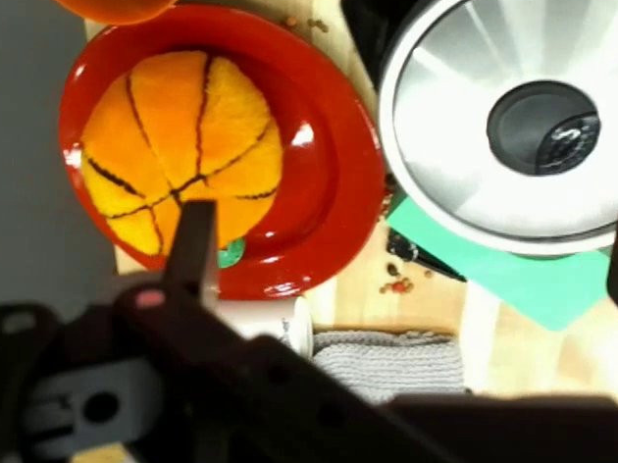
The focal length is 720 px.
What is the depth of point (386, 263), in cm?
58.0
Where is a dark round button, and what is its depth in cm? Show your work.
Location: (542, 128)
Edges: (487, 128), (598, 128)
Size in the image = 598 - 487 = 111 px
Actual size: about 3.7 cm
Depth = focal length * actual size / size in the image = 720 * 3.7 / 111 = 24.0 cm
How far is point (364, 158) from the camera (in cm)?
51.5
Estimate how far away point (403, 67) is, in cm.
26.5
